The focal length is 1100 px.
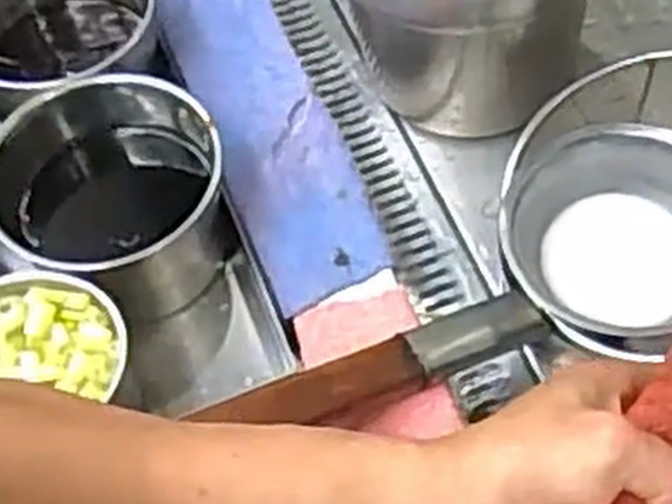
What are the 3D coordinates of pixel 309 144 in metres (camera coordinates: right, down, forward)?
(-0.019, -0.082, 0.838)

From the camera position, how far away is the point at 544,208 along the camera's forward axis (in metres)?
0.791

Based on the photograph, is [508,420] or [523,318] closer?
[508,420]

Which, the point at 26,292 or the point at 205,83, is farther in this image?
the point at 205,83

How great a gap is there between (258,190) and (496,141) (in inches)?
8.53

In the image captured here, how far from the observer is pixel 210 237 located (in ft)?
2.716

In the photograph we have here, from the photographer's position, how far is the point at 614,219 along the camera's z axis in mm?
803

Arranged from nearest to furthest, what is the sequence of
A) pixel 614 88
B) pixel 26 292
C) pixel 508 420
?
pixel 508 420 < pixel 26 292 < pixel 614 88

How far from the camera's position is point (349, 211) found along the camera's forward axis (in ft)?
2.634

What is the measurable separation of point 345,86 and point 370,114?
0.133 feet

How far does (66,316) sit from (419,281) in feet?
0.864

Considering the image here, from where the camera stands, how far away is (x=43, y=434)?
409 millimetres

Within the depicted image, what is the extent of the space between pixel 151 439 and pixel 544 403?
0.492 ft

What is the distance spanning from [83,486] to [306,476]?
79 millimetres

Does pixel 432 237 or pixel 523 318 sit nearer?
pixel 523 318

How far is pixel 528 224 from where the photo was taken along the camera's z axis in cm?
77.1

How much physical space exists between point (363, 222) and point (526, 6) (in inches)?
7.73

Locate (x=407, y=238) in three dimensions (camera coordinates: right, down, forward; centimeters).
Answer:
(5.7, -1.1, 86.0)

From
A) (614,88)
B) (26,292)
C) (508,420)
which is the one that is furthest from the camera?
(614,88)

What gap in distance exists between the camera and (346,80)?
3.161 ft

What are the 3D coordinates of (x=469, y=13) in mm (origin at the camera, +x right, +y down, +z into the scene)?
(91, -164, 745)

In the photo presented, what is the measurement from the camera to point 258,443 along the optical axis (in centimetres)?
42.3

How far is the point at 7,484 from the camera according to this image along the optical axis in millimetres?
401
